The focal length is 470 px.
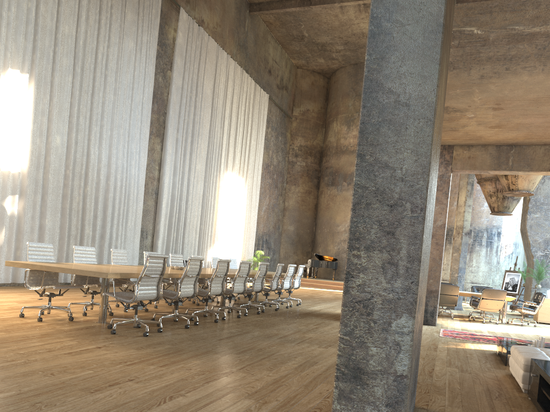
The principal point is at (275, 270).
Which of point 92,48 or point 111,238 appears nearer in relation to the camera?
point 92,48

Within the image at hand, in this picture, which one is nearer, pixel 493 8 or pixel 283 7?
pixel 493 8

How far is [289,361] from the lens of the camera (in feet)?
16.8

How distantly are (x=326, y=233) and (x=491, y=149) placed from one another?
15.5 m

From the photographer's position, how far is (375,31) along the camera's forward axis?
114 inches

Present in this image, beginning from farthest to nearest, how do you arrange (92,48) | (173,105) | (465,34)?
(173,105) > (92,48) > (465,34)

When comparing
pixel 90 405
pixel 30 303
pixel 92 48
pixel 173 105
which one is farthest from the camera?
pixel 173 105

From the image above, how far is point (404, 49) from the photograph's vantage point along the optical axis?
2826 mm

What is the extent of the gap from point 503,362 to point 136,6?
1261 cm

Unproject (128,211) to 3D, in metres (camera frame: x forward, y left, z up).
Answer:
(13.26, 4.11, 1.63)

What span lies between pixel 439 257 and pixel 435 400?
21.1 feet

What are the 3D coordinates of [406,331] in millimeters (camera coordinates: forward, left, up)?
(2800, -782, -365)

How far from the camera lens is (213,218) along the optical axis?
17.9 meters

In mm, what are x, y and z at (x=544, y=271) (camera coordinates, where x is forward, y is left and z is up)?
(14541, -8314, -44)

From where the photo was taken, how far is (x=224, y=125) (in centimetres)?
1806

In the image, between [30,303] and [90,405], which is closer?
[90,405]

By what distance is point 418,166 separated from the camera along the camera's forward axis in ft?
9.15

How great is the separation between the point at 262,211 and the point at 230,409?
1997 cm

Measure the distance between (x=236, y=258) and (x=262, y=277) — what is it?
1080 cm

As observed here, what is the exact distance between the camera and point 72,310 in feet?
24.4

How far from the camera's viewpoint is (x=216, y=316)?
27.1ft

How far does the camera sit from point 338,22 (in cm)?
2038

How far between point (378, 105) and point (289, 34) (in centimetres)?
2140
